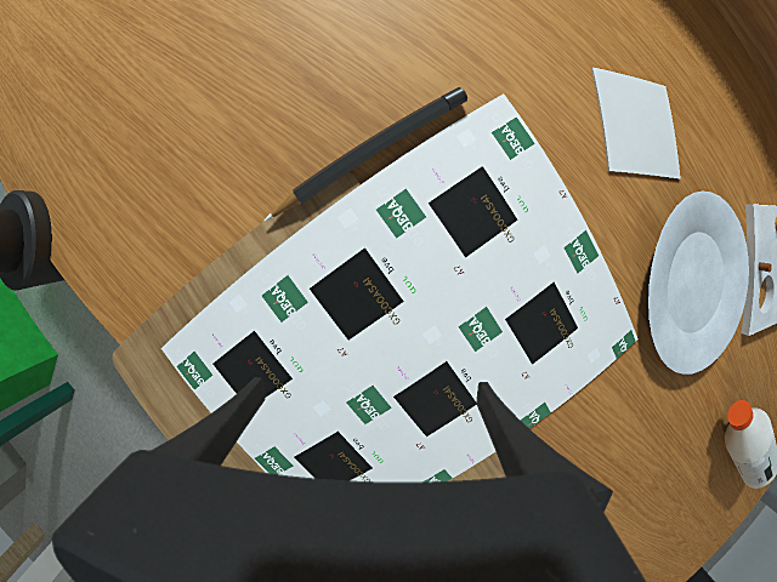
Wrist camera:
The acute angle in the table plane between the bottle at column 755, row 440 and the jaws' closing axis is 38 degrees.
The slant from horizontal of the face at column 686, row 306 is 0 degrees.
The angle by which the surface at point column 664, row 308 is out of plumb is 69 degrees.
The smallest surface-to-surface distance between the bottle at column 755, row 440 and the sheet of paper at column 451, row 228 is 7.3 inches.
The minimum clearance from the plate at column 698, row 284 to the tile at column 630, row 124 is 0.7 inches.
